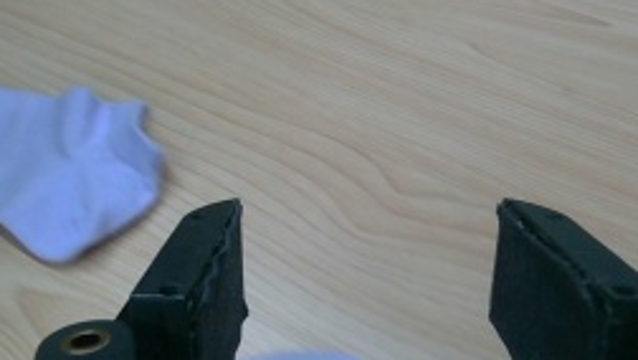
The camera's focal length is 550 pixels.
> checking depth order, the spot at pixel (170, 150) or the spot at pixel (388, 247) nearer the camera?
The spot at pixel (388, 247).
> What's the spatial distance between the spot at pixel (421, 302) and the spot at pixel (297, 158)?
9.0 cm.
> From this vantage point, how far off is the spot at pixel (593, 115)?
24.9 cm.
